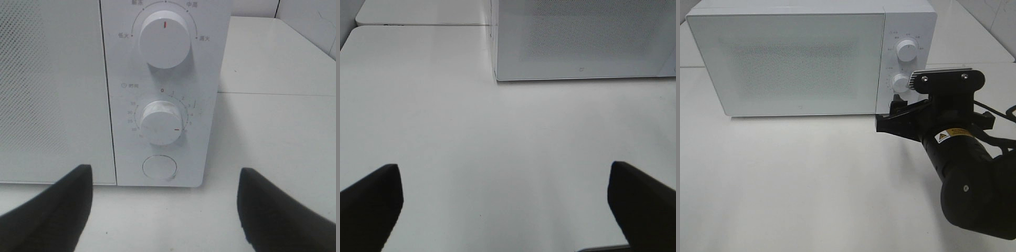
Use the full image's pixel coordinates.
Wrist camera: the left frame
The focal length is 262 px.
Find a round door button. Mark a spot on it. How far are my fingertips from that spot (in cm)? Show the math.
Where the fingertips would meet: pixel (168, 184), depth ≈ 12.0 cm
Round door button: pixel (160, 167), depth ≈ 27.0 cm
Forward = object depth − fingertip depth = 27.0 − 12.0 = 15.0 cm
Right of the fingertips ≈ -0.8 cm
Down from the fingertips ≈ 2.1 cm
Distance = √(forward² + right² + down²) = √(15.0² + (-0.8)² + 2.1²) = 15.2 cm
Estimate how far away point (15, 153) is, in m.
0.260
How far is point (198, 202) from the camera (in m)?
0.288
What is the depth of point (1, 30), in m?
0.194
